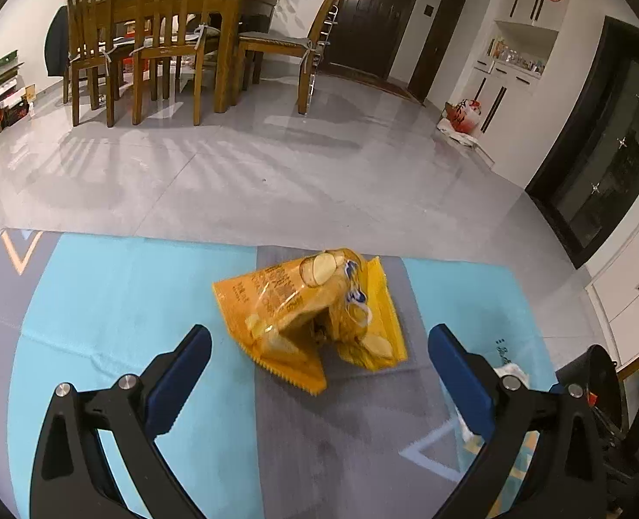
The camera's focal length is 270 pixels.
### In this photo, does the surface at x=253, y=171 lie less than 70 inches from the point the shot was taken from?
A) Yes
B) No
A

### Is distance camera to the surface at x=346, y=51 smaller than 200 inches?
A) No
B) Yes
B

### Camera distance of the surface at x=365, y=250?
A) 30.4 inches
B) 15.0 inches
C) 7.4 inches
A

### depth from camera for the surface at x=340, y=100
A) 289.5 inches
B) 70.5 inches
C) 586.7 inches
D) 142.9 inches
B

